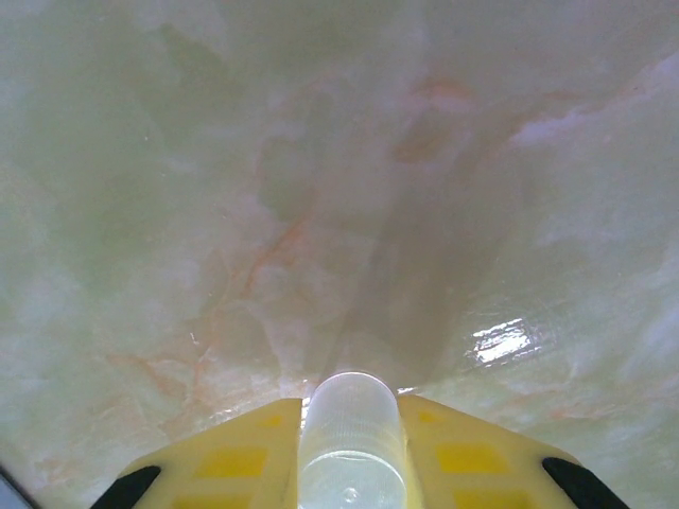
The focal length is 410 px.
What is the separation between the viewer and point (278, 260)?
0.096m

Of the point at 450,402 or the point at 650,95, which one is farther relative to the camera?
the point at 450,402

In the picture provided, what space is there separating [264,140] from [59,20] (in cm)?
4.7

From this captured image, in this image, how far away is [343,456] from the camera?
8.3 cm

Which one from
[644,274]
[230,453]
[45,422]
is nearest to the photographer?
[230,453]

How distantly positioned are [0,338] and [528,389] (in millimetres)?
137

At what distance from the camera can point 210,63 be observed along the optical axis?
8.4cm

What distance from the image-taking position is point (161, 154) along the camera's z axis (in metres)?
0.090

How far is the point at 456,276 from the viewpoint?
94mm

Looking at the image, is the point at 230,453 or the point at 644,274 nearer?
the point at 230,453

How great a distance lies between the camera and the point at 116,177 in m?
0.092

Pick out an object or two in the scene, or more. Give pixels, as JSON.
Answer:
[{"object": "clear cap", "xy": [350, 445]}]

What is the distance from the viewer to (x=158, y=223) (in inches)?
3.73

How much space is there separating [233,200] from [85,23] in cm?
4.5

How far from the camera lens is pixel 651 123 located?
82mm

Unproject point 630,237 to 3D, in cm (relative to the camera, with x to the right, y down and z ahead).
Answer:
(6.3, -0.4, 8.9)

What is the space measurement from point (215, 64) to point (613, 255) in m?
0.094

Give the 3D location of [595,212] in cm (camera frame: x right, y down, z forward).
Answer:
(5.4, -0.9, 8.8)
